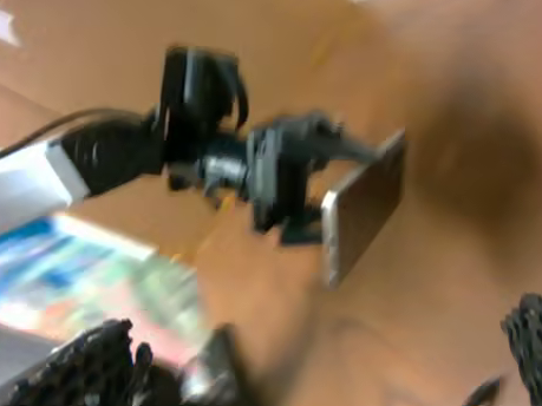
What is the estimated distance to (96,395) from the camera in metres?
0.09

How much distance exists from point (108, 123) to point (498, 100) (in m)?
0.39

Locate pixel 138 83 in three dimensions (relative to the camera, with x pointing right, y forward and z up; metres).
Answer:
(-0.280, 0.845, 0.257)

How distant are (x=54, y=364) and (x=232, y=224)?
81.4 centimetres

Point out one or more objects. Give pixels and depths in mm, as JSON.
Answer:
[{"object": "held phone", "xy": [364, 208], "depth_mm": 291}]

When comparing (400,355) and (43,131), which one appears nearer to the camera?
(400,355)

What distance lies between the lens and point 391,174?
330 mm

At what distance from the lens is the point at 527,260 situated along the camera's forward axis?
0.961 ft

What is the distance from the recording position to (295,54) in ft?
2.95

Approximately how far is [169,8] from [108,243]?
552mm

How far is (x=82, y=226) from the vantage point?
0.93m

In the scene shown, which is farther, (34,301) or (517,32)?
(34,301)

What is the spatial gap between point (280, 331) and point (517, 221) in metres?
0.35

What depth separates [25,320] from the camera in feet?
3.20

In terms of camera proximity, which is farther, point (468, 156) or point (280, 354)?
point (280, 354)

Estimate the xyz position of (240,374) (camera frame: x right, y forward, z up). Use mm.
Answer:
(-44, 572, -254)

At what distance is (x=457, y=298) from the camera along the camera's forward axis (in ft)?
1.09

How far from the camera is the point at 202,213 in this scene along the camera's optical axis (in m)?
0.98
